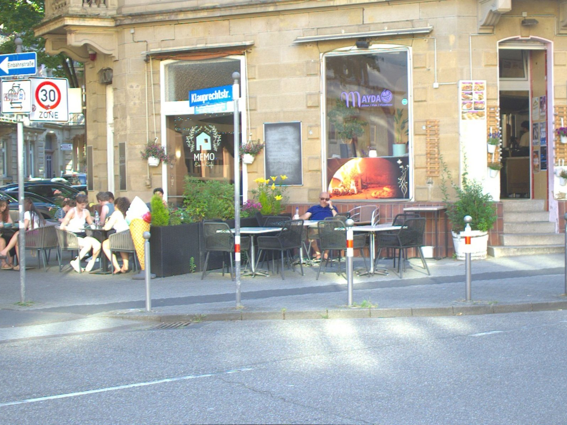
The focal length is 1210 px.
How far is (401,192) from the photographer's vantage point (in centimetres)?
2198

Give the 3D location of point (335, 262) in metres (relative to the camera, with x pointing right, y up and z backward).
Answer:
(0.89, -0.86, -20.76)

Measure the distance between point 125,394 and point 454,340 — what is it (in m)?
4.21

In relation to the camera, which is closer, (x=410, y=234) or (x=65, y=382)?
(x=65, y=382)

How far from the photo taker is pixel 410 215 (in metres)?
21.8

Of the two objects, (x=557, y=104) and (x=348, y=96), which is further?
(x=348, y=96)

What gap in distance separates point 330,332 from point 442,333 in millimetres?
1231

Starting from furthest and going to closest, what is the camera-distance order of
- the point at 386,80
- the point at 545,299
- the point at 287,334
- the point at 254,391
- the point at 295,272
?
the point at 386,80 > the point at 295,272 > the point at 545,299 > the point at 287,334 > the point at 254,391

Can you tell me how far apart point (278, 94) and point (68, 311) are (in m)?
8.64

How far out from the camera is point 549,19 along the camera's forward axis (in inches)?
848

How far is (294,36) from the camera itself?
22.8 metres

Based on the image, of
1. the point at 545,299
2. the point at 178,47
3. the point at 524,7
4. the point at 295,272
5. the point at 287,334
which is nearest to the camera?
the point at 287,334

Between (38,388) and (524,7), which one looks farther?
(524,7)

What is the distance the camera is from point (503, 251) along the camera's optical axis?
21051 mm

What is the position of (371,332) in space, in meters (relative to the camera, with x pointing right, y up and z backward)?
(0.94, -1.28, -13.03)

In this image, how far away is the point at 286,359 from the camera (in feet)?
36.0

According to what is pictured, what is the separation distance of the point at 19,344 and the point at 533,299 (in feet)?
21.1

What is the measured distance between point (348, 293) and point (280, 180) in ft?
18.9

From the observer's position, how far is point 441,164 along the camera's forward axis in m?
21.6

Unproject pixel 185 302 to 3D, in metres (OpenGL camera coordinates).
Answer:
(-1.30, -1.19, -16.05)

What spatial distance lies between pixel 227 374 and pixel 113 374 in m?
0.99

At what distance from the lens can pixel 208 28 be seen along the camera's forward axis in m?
23.6

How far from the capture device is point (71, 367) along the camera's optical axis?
35.6ft
